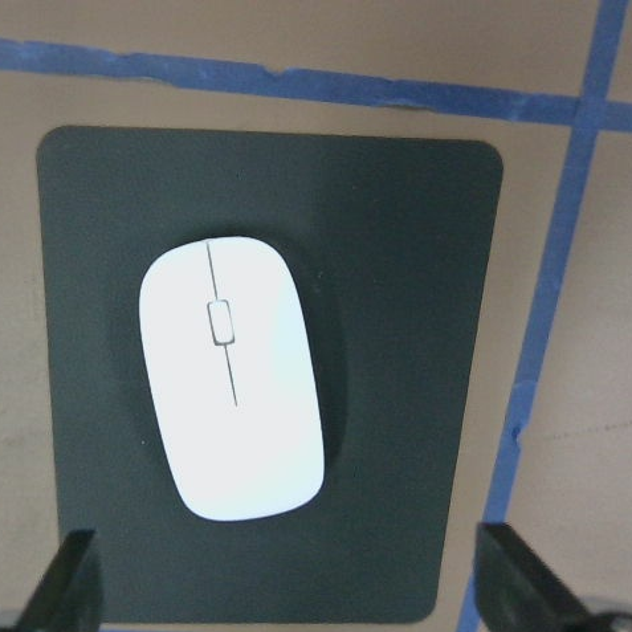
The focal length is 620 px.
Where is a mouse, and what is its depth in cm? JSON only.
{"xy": [225, 343], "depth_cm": 21.2}
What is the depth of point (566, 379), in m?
0.246
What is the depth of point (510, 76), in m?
0.213
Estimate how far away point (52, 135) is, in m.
0.213
